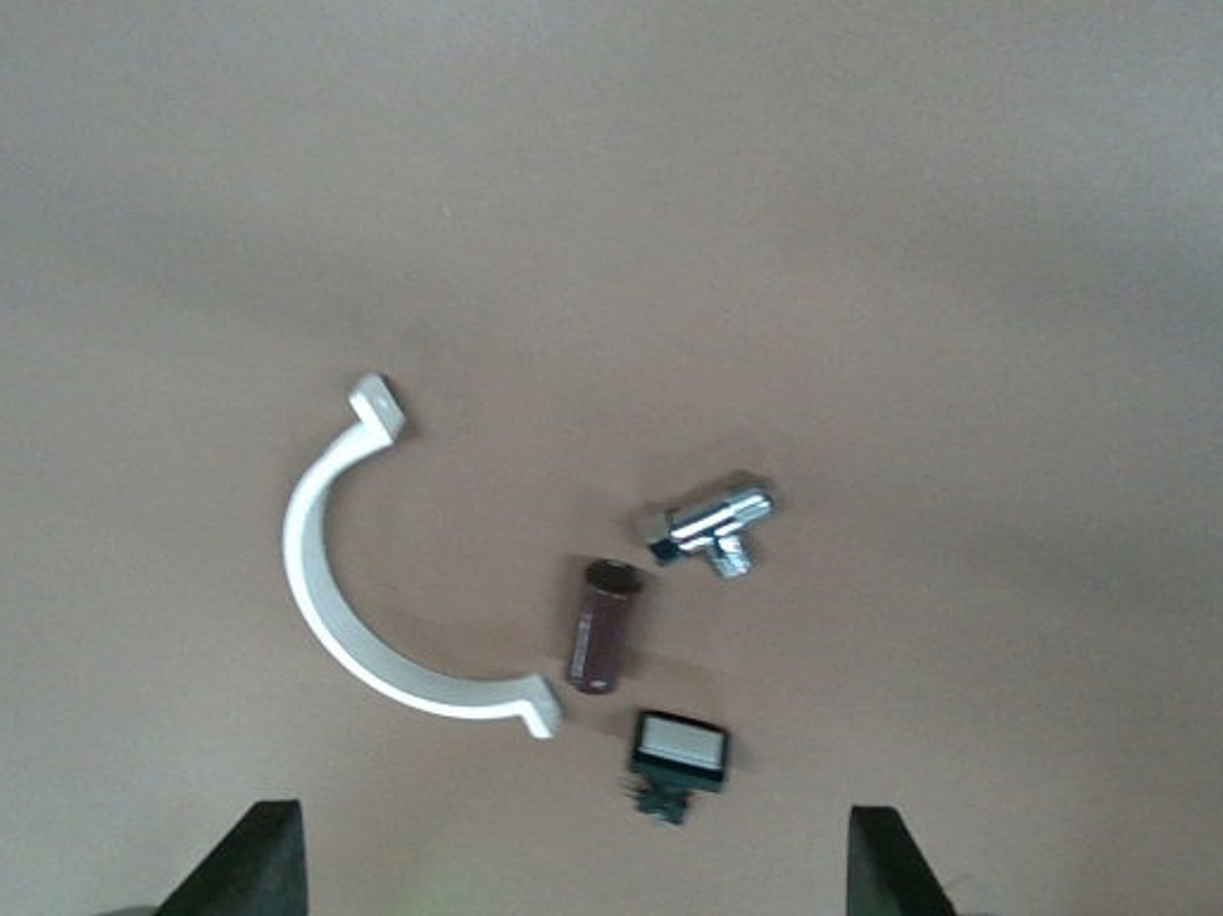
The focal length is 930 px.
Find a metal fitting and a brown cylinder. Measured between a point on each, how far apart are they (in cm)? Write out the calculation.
Metal fitting: at (715, 524), depth ≈ 41.5 cm
Brown cylinder: at (600, 624), depth ≈ 43.6 cm
Gap across the image ≈ 7.0 cm
Depth gap = 43.6 - 41.5 = 2.1 cm
Total distance = √(gap across the image² + depth gap²) = √(7.0² + 2.1²) = 7.3 cm
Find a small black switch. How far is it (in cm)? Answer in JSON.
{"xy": [674, 757], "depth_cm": 46.3}
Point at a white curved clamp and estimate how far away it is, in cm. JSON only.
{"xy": [329, 612], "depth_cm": 47.0}
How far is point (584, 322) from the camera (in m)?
0.403
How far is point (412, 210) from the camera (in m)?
0.391
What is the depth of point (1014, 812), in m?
0.486
